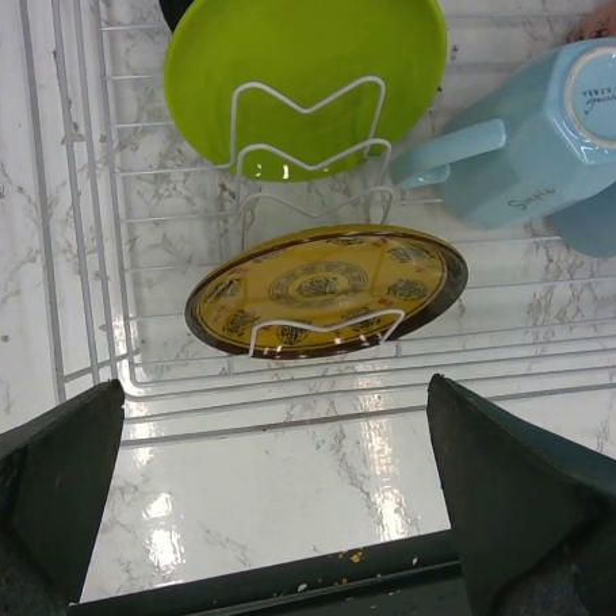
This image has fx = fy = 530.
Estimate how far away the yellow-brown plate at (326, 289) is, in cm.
27.1
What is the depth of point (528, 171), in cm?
26.1
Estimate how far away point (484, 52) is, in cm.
36.9
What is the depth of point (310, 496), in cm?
37.1
